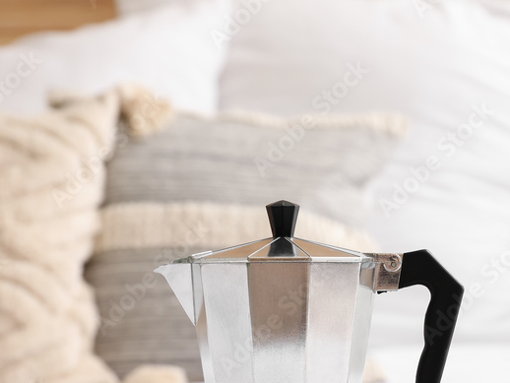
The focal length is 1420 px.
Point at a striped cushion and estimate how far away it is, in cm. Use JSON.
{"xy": [259, 162], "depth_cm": 161.1}
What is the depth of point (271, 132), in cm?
164.6
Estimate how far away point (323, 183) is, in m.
1.628
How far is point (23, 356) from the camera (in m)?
1.400
